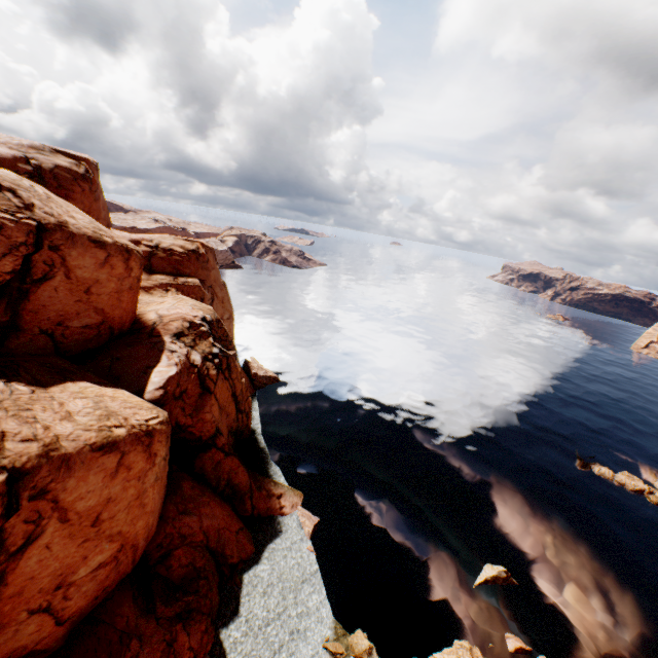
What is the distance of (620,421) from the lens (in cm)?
5944

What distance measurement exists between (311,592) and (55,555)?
17.4 metres

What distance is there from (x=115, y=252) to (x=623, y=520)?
2300 inches

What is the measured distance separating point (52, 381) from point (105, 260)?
1118cm

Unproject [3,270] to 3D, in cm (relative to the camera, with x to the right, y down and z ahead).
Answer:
(-1932, -345, 1953)

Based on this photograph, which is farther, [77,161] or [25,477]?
[77,161]

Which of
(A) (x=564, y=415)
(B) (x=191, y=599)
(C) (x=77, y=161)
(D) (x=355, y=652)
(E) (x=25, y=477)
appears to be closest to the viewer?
(E) (x=25, y=477)

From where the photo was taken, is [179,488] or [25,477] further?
[179,488]

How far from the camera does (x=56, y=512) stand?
1527cm

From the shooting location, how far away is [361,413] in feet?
159

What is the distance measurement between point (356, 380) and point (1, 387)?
46974 mm

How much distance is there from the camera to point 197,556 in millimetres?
21438

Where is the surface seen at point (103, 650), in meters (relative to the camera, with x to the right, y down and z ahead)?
(-11.64, 16.57, 16.97)

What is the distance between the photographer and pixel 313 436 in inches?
1655

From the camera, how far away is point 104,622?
17.8 metres

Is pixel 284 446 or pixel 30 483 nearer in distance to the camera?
pixel 30 483

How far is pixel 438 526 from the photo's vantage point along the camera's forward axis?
1275 inches

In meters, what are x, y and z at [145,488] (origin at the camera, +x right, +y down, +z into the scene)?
(-10.83, 9.43, 19.41)

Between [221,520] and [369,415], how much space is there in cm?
2764

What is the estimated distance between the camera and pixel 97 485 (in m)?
16.8

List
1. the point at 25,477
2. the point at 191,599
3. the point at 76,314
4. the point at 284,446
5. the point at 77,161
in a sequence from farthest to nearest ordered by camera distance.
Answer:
the point at 284,446 > the point at 77,161 > the point at 76,314 > the point at 191,599 > the point at 25,477

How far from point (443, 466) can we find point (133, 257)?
4056 centimetres

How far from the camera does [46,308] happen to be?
74.7ft
